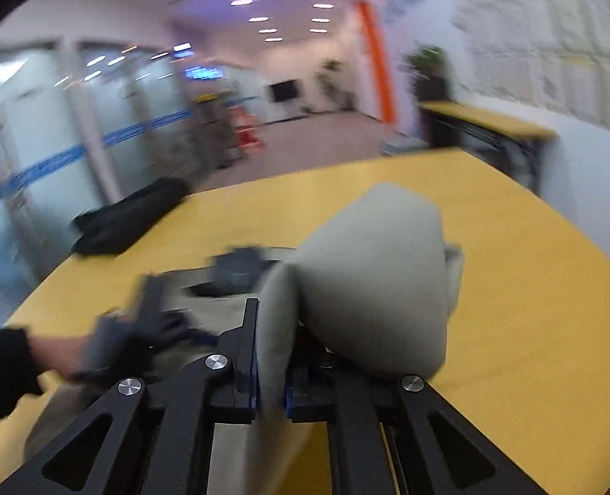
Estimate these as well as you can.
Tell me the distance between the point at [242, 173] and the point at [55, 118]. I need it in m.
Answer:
2.33 meters
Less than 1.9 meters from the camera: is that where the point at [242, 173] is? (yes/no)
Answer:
no
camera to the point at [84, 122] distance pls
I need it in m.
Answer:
1.67 meters
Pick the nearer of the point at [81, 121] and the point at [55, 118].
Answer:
the point at [55, 118]
